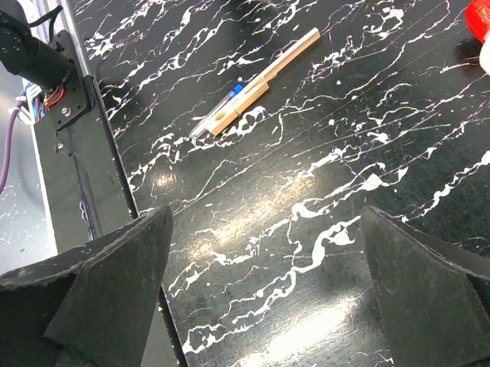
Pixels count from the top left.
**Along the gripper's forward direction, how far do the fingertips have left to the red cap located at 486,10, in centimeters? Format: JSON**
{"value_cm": 21.7}

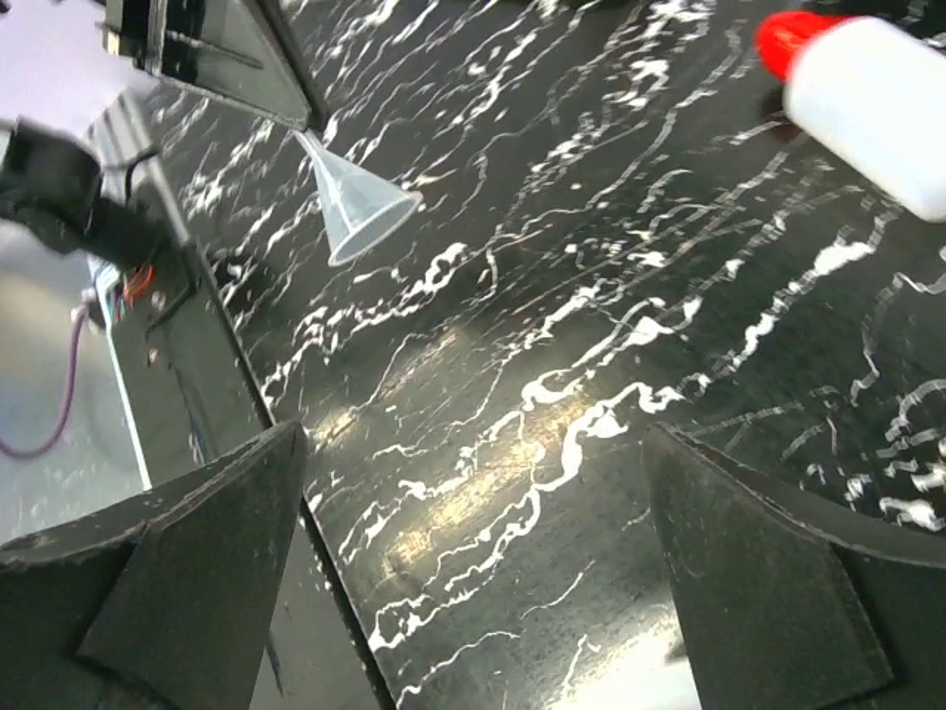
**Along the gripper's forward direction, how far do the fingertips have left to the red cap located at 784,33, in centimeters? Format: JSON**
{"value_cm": 27.1}

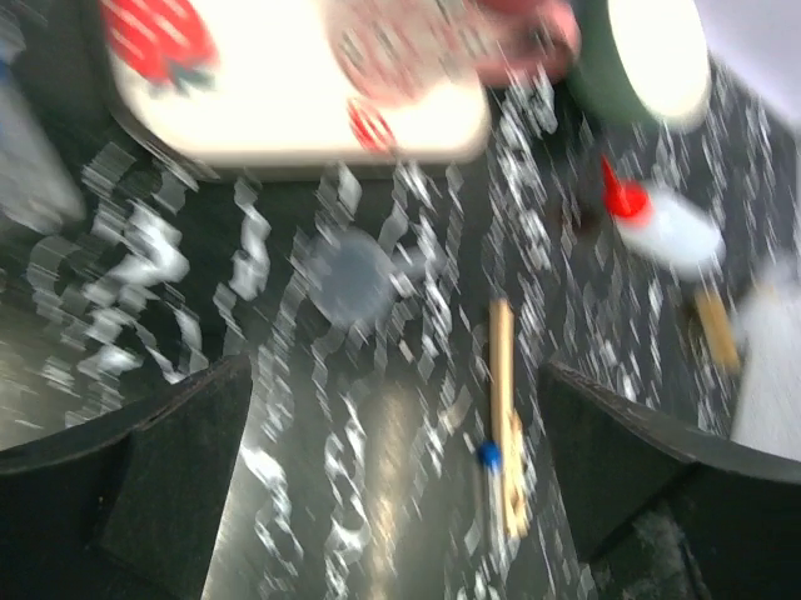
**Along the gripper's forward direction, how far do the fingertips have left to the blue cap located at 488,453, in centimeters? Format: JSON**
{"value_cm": 7.4}

